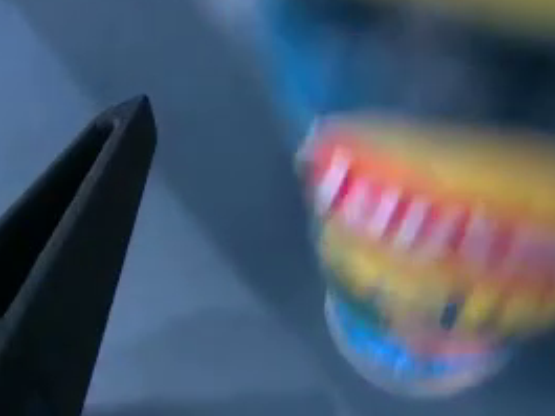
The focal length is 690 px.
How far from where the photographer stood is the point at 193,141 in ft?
0.865

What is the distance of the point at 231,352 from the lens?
0.763 feet

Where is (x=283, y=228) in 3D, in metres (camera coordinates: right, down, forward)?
(0.003, 0.007, 0.245)

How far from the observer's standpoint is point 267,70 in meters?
0.271

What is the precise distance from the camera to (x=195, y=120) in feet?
0.876

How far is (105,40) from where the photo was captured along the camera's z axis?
287 millimetres

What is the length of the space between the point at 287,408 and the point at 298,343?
0.020 m

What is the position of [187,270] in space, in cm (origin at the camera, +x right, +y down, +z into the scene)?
(-3.0, 2.1, 24.5)

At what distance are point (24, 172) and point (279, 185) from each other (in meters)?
0.096

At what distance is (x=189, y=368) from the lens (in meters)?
0.233

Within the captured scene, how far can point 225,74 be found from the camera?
0.896 ft

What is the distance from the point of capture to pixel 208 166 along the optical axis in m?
0.259

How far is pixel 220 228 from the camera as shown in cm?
24.9

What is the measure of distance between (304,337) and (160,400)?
49 millimetres

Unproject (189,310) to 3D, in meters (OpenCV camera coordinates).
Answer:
(-0.029, 0.034, 0.240)

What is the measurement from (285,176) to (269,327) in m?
0.055
